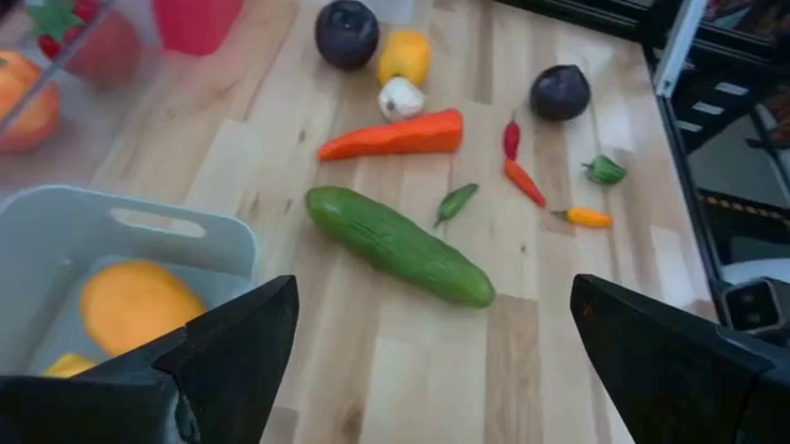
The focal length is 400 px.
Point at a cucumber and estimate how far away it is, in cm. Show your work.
Pixel: (377, 233)
Edges: (310, 190), (488, 305)
Size in the image = √((488 − 310)² + (305 − 190)²) = 212 px
Physical size ≈ 16.4 cm
Depth = focal length × physical size ÷ size in the image = 400 × 16.4 ÷ 212 = 30.9 cm
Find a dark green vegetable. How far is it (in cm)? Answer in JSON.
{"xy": [457, 199], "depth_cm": 36.8}
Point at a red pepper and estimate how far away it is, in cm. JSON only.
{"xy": [511, 137], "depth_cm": 42.4}
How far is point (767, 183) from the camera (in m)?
1.711
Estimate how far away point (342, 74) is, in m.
0.431
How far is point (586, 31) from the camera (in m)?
0.576
